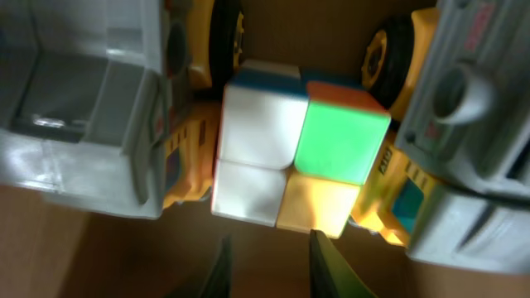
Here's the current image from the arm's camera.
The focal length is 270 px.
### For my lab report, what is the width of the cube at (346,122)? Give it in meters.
0.024m

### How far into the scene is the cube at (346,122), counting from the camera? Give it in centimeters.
7.8cm

